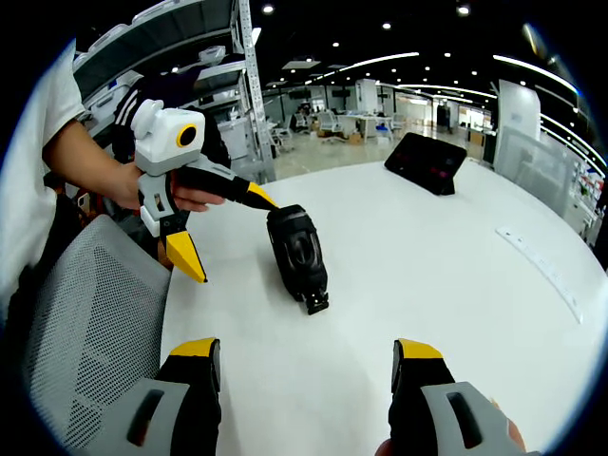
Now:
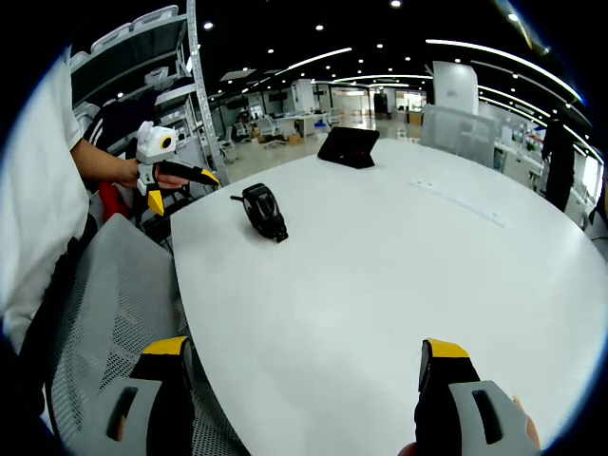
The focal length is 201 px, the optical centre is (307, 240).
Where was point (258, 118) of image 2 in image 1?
[320, 111]
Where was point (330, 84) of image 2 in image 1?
[394, 88]
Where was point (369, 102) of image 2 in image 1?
[431, 113]
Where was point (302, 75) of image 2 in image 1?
[367, 75]
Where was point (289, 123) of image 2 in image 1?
[350, 122]
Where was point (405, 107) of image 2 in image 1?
[467, 124]
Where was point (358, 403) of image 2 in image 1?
out of view
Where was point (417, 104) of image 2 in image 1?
[479, 123]
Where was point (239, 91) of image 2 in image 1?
[302, 82]
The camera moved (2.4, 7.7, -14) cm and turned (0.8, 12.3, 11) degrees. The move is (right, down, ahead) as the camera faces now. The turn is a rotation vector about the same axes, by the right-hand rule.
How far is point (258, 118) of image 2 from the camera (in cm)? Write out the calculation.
Same point in image 1: (320, 111)
Lens distortion: too large to triangulate
Estimated depth ≈ 460.4 cm
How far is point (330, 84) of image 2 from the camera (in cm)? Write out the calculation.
Same point in image 1: (394, 88)
Lens distortion: too large to triangulate
Estimated depth ≈ 446.5 cm
